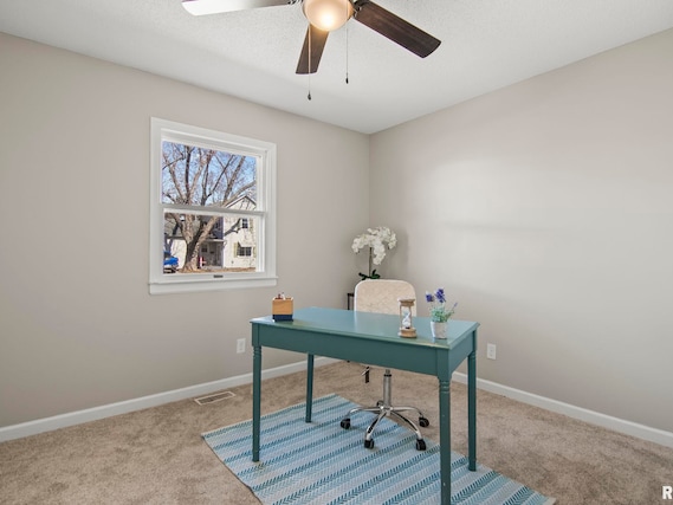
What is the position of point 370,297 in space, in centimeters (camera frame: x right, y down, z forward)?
(27, 35, 283)

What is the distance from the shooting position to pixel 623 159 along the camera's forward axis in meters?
2.40

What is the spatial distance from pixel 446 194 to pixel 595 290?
1464mm

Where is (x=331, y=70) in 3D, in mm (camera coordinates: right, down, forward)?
(-34, -1371, 2764)

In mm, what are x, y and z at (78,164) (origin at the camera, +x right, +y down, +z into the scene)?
(-1774, -602, 2548)

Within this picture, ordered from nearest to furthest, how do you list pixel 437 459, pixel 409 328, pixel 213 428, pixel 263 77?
pixel 409 328, pixel 437 459, pixel 213 428, pixel 263 77

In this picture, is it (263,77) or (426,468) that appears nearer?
(426,468)

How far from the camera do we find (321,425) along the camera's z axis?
8.12 ft

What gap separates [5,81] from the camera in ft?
7.59

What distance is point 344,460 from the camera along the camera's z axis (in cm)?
205

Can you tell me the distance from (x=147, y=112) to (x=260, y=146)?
0.95m

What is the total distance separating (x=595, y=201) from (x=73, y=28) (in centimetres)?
357

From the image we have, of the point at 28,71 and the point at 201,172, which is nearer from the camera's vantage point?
the point at 28,71

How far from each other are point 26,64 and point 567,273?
393cm

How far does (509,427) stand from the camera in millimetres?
2446

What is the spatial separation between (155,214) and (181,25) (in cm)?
134

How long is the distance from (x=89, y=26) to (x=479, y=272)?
3313mm

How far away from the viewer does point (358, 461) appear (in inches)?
80.2

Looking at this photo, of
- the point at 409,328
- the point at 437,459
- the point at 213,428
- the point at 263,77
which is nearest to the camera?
the point at 409,328

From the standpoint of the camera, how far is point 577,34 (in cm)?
229

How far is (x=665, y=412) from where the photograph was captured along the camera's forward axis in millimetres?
2227

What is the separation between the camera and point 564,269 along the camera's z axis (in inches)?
105
